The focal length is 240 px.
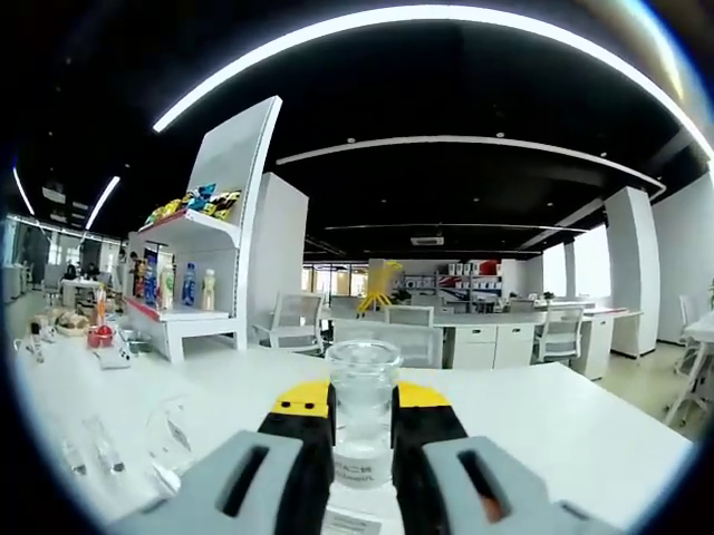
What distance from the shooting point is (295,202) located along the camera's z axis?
343.4cm

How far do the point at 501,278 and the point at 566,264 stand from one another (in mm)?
1886

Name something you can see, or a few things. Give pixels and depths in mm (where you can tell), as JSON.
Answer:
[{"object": "white display shelf", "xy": [227, 276], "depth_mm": 896}, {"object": "clear glass reagent bottle", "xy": [364, 412]}]

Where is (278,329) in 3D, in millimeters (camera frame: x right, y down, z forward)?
(-714, 491, 1759)

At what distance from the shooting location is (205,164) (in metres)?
1.11

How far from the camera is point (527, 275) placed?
5073mm

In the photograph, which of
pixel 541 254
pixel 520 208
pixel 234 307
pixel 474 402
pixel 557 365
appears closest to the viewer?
pixel 474 402

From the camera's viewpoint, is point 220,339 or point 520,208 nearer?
point 220,339

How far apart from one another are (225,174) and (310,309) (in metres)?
1.30

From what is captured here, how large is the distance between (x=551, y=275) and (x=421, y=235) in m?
3.84

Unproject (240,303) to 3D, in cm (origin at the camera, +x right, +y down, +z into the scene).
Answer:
(-54.7, 15.2, 90.5)

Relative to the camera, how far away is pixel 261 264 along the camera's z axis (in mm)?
2754

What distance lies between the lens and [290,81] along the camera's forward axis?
5.378 feet

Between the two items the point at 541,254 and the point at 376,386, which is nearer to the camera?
the point at 376,386

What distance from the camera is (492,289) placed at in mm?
5093

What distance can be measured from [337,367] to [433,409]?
0.05m

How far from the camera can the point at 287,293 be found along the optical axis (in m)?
1.76

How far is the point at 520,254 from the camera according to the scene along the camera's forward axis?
203.32 inches
